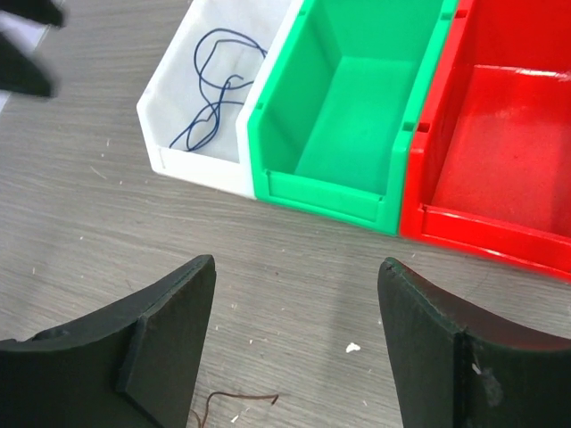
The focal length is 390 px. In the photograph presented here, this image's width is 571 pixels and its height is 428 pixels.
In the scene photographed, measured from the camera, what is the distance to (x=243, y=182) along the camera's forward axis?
0.32 metres

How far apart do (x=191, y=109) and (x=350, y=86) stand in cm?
15.7

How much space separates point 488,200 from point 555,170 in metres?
0.05

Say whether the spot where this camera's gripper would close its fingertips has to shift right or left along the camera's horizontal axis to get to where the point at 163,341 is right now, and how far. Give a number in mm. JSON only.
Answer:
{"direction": "left", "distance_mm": 33}

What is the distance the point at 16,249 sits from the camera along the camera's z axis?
462 millimetres

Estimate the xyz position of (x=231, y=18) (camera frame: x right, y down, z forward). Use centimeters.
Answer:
(-5.3, -19.3, 38.4)

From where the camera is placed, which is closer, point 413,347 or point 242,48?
point 413,347

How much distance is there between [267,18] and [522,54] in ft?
0.73

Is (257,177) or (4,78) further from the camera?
(257,177)

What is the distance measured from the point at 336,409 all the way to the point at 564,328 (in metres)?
0.16

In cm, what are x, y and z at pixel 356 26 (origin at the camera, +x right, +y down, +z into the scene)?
(6.1, -16.2, 33.2)

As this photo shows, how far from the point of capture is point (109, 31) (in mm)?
555

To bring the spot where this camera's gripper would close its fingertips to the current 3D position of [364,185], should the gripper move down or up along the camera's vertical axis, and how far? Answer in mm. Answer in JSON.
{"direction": "up", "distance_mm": 43}

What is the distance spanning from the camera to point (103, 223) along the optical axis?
0.42m

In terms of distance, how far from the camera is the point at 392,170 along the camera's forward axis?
0.803 feet

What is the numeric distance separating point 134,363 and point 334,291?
23.2cm

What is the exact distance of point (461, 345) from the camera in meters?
0.07

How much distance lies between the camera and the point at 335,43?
355 mm

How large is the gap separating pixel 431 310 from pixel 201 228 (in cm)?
30.3

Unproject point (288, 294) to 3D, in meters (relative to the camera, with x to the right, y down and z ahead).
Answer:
(0.003, 0.066, 0.314)

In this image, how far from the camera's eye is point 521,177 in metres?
0.27

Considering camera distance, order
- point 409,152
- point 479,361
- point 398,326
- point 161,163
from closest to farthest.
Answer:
1. point 479,361
2. point 398,326
3. point 409,152
4. point 161,163

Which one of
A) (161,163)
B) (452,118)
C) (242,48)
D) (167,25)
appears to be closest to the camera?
(452,118)

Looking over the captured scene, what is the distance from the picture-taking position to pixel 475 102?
0.31 metres

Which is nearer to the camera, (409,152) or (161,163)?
(409,152)

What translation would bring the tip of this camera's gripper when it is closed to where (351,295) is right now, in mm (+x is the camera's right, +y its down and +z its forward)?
(47, 43, 145)

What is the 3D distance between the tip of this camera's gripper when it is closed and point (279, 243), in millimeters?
184
